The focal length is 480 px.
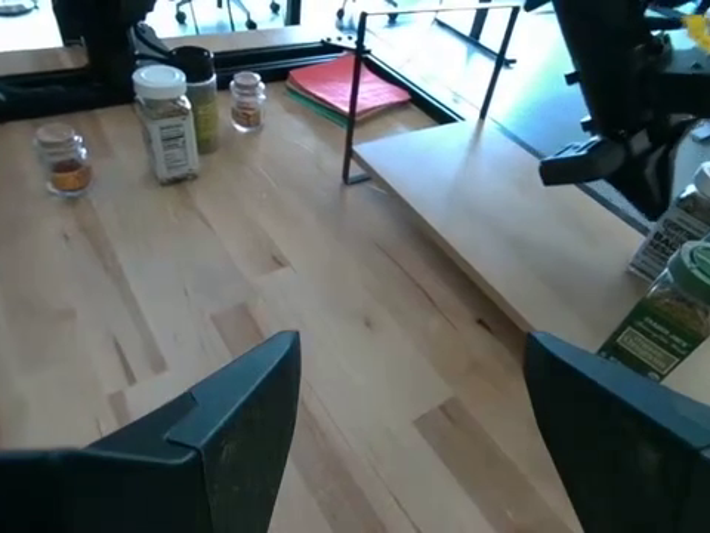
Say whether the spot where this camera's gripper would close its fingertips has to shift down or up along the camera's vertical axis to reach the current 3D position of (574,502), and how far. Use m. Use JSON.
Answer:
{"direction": "down", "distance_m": 0.024}

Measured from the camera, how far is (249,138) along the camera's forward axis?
1.917 ft

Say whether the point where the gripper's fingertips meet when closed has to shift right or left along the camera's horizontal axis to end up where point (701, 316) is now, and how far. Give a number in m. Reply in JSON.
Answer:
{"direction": "right", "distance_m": 0.191}

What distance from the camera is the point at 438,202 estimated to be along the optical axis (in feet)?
1.53

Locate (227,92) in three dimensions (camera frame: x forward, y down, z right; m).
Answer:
(0.659, -0.237, -0.174)

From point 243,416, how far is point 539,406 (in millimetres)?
60

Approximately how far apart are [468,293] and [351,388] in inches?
6.01

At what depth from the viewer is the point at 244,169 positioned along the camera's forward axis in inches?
21.22

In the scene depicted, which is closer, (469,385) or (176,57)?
(469,385)

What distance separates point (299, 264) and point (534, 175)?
280mm

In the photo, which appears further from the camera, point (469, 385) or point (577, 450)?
point (469, 385)

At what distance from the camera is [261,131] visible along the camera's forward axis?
1.973 feet

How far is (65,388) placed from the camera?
33.4 cm

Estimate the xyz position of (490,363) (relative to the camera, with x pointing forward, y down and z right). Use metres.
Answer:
(0.393, 0.080, 0.112)

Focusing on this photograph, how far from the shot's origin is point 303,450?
323 millimetres

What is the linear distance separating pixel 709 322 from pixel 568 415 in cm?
25.5

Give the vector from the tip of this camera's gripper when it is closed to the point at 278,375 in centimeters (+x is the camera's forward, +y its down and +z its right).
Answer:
(-2.1, 0.1, -2.8)

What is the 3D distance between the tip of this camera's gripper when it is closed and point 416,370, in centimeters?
28.0

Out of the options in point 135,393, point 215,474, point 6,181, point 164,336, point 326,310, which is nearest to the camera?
point 215,474

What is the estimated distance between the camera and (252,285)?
0.42m

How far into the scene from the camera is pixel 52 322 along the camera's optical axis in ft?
1.21

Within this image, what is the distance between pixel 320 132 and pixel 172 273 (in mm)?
289

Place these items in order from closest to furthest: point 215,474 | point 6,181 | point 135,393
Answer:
1. point 215,474
2. point 135,393
3. point 6,181

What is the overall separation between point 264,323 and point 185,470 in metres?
0.34

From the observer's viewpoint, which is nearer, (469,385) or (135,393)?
(135,393)

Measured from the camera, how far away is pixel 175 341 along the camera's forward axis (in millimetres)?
371

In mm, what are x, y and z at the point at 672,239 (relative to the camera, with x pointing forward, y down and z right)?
(389, -23, 264)
